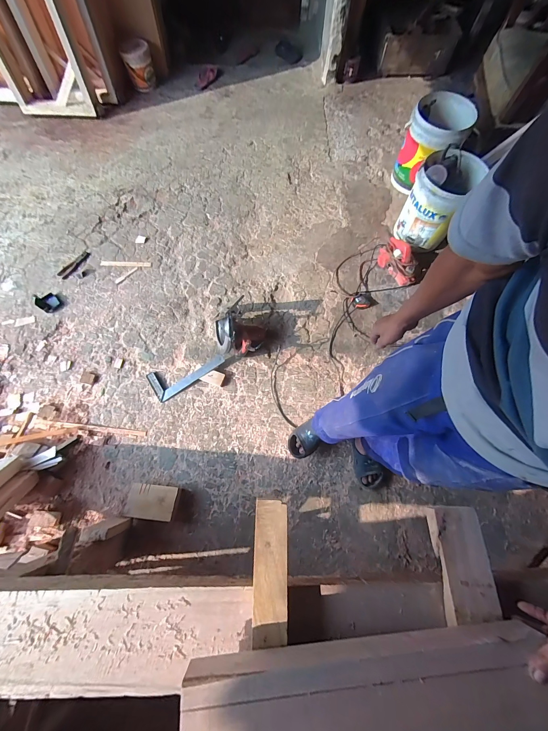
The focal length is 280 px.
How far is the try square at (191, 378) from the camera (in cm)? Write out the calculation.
Edge pixels: (156, 396), (222, 355)
Physical span across the line of sight ≈ 37.5 cm
Apparent span = sqrt((222 - 156)^2 + (396 - 355)^2) = 78 px
Distance from the camera = focal length * physical span / apparent span = 280 * 37.5 / 78 = 134.6 cm
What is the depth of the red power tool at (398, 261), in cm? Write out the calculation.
Edge pixels: (398, 239), (399, 287)
Physical span across the line of sight ≈ 25.1 cm
Apparent span = sqrt((399 - 398)^2 + (287 - 239)^2) = 48 px
Distance from the camera = focal length * physical span / apparent span = 280 * 25.1 / 48 = 146.4 cm
